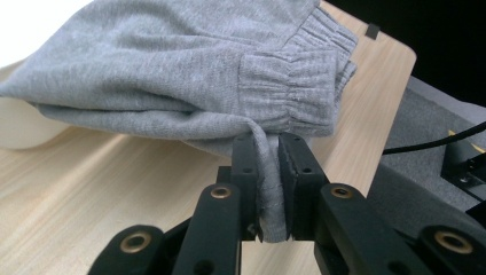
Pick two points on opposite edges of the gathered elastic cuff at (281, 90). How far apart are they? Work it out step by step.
Real size ≈ 4.7 cm
Edge pixels: (239, 90), (334, 91)
Size in pixels = √((334 - 239)² + (91 - 90)²) = 95 px
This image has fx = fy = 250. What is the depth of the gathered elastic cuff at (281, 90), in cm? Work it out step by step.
Depth = focal length · real size / size in pixels = 250 · 4.7 / 95 = 12.4 cm
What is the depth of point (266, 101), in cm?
12.7
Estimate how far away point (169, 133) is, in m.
0.122
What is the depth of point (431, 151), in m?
1.313
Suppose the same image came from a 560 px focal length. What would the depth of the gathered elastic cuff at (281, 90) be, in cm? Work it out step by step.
Depth = focal length · real size / size in pixels = 560 · 4.7 / 95 = 27.7 cm
